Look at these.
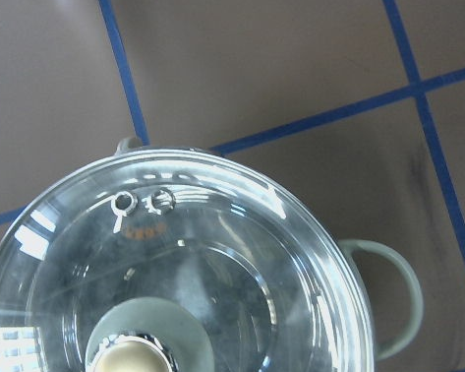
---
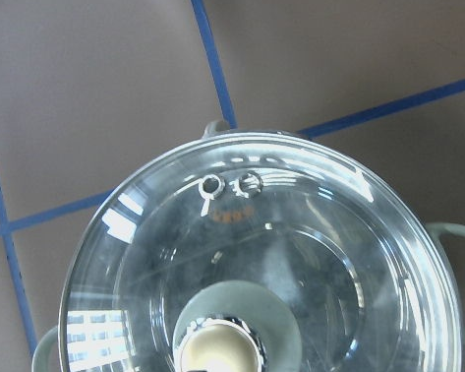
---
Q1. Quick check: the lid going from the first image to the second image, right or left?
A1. Right.

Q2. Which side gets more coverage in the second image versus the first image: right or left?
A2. Left.

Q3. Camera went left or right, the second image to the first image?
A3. Right.

